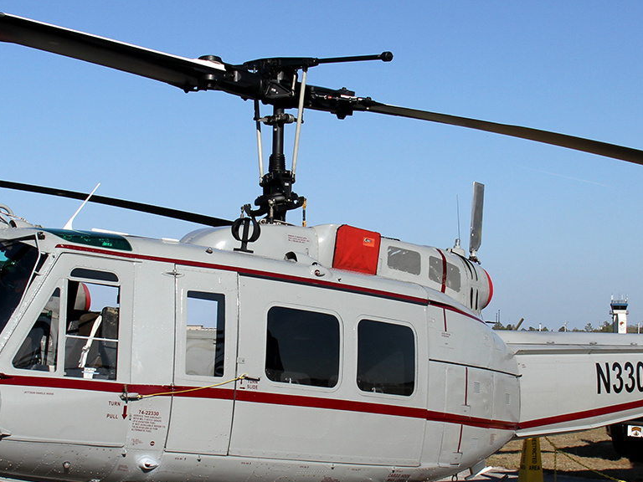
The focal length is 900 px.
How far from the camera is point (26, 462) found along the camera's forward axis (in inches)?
253

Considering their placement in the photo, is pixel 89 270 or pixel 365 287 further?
pixel 365 287

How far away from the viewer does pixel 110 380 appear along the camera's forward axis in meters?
6.73

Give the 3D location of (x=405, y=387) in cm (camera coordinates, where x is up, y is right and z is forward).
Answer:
(-136, 77, 825)

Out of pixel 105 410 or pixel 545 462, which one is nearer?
pixel 105 410

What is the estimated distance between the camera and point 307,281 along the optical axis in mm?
7853

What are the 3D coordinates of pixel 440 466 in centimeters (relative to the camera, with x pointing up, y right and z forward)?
(-218, 115, 862)

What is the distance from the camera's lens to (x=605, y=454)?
16408 mm

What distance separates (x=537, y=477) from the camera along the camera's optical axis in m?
12.9

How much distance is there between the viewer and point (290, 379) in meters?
7.50

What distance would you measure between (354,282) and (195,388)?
1.95m

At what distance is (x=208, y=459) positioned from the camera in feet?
23.1

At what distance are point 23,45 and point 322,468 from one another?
4186mm

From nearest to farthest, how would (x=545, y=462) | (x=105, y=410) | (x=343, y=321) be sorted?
(x=105, y=410) < (x=343, y=321) < (x=545, y=462)

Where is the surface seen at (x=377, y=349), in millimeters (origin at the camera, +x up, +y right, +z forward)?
(-987, 501, 8119)

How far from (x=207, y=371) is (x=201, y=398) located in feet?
0.80

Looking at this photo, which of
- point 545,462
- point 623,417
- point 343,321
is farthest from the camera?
point 545,462

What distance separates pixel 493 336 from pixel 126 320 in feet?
13.8

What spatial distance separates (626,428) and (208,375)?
32.6 ft

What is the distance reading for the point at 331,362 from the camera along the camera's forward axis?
777 centimetres

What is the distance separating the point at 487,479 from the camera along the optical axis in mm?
14054

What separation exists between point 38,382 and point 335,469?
2.73 m

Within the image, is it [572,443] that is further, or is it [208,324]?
[572,443]
